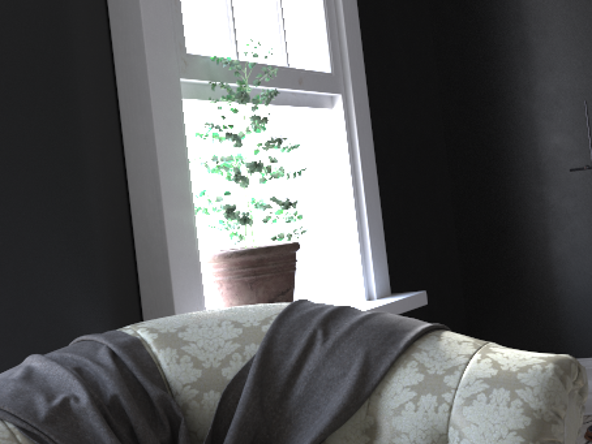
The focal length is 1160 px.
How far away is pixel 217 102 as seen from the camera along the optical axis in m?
4.46

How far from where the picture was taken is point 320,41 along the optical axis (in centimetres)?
539

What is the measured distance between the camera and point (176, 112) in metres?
4.18

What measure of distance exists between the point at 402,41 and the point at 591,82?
1.13 metres

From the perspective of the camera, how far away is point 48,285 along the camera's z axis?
12.2ft

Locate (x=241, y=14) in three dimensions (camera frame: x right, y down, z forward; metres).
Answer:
(-0.22, -0.85, 4.77)

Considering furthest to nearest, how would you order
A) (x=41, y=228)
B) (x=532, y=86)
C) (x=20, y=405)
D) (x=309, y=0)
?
(x=532, y=86) → (x=309, y=0) → (x=41, y=228) → (x=20, y=405)

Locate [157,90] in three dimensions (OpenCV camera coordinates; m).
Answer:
(-0.48, -0.46, 4.09)

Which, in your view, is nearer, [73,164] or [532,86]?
[73,164]

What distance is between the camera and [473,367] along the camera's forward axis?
2757 millimetres

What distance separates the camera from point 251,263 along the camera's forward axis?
433cm

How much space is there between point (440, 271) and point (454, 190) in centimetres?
57

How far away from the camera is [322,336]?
9.49 feet

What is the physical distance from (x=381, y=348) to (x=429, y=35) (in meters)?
4.37

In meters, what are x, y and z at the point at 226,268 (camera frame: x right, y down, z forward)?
(-0.25, 0.17, 4.36)

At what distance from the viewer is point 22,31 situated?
3724 mm

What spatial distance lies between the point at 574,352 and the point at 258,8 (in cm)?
302

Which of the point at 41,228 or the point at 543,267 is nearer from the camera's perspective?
the point at 41,228

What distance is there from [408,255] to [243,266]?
212cm

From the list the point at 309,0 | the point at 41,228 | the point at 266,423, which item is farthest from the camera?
the point at 309,0

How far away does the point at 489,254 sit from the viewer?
271 inches

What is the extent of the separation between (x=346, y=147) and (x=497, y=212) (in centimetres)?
169

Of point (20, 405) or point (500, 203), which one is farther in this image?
point (500, 203)
